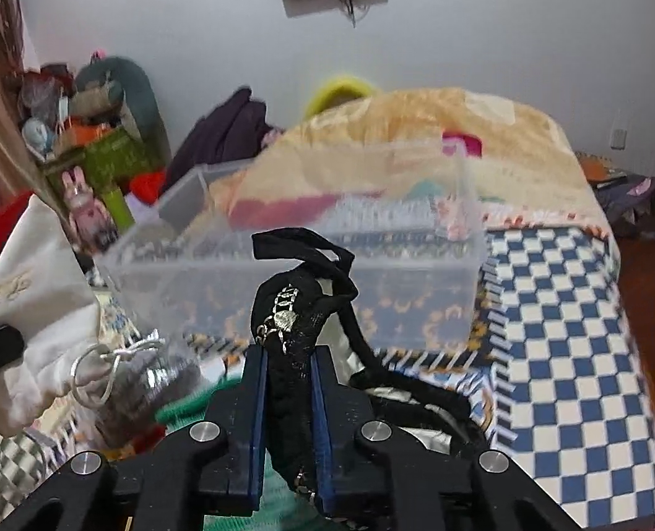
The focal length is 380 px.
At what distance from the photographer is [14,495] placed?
16.5cm

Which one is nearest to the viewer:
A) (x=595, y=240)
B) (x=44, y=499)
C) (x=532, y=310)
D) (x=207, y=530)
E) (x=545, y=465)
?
(x=44, y=499)

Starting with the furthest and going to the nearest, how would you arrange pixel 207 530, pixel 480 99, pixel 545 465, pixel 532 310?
1. pixel 480 99
2. pixel 532 310
3. pixel 545 465
4. pixel 207 530

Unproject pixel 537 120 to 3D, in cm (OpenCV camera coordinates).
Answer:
(47.4, -31.7, 71.5)

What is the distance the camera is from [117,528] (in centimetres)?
5.6

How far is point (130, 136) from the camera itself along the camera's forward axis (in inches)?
60.85

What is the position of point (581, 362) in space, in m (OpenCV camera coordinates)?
(0.155, 0.057, 0.189)

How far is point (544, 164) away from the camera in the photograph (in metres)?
0.639

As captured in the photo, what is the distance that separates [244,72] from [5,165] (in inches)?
48.22

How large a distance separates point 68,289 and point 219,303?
0.098 meters

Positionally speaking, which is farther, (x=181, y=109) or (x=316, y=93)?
(x=181, y=109)

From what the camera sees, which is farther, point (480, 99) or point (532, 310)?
point (480, 99)

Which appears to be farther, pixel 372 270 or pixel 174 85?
pixel 174 85

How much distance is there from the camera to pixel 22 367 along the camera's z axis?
14.1 cm

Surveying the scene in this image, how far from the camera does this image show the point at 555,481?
0.465 ft

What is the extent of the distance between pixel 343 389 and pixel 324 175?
26.6 centimetres

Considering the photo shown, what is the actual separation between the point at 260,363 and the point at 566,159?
2.558 ft

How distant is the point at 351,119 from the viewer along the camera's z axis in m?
0.809

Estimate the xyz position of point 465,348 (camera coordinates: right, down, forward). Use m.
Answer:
(0.084, 0.049, 0.218)

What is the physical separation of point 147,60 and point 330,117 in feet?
4.128

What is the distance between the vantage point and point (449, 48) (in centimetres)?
129.5

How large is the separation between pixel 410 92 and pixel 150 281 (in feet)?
2.487

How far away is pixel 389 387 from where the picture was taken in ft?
0.425
